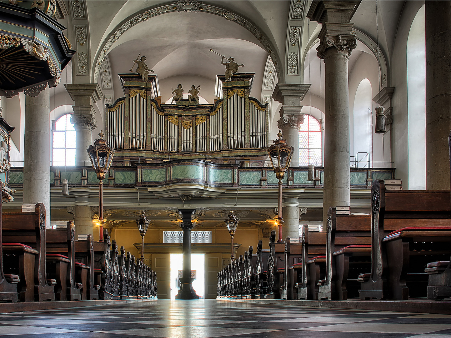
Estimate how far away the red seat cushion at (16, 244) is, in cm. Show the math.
Endpoints: (2, 244), (33, 247)
True size ~ 29.8 cm
Apparent size = sqrt((33 - 2)**2 + (247 - 244)**2) = 31 px
Focal length ~ 500 px
Distance = focal length * true size / apparent size = 500 * 29.8 / 31 = 480.6 cm
